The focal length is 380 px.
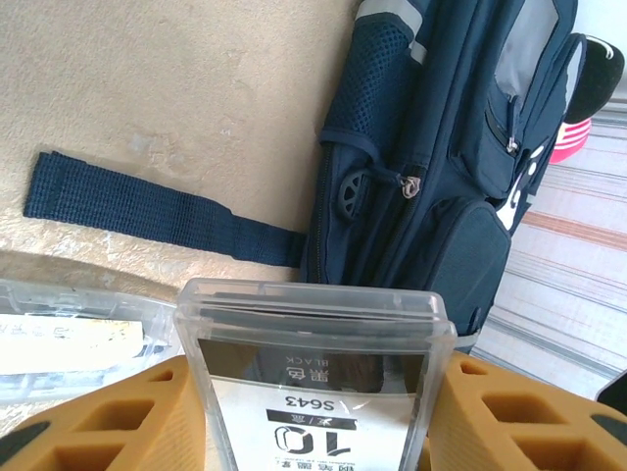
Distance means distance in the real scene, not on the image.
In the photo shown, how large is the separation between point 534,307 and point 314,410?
794mm

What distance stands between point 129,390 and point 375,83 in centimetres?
18.6

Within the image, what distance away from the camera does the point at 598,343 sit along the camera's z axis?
2.214 ft

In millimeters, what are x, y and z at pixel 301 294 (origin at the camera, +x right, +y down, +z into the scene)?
(-2, 12, 77)

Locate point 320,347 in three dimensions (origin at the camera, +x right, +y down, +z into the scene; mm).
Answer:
(2, 23, 77)

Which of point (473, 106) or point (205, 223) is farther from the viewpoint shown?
point (473, 106)

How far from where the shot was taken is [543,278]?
0.745 metres

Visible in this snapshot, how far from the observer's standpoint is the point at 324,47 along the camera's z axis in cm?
22.0

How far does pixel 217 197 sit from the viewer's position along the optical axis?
0.649 ft

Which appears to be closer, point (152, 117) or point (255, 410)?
point (255, 410)

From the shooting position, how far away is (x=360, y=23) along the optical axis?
211 mm

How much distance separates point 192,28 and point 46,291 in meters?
0.120

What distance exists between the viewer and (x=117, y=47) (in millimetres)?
143

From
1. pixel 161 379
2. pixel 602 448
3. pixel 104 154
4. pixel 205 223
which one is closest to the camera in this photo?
pixel 602 448

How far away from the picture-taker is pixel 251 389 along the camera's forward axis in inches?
3.34

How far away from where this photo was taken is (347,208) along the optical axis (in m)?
0.223

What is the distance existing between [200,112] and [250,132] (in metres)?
0.031

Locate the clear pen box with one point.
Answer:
(313, 324)
